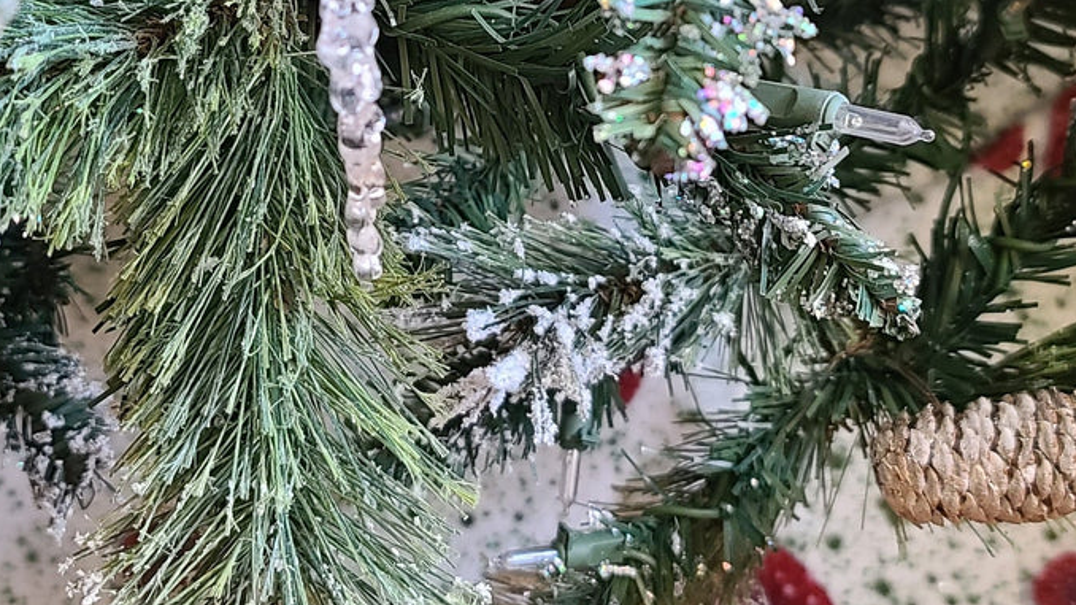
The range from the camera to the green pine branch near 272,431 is 42.7 cm.
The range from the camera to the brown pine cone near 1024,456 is 49.2 cm.
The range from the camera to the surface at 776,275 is 49.5 cm.
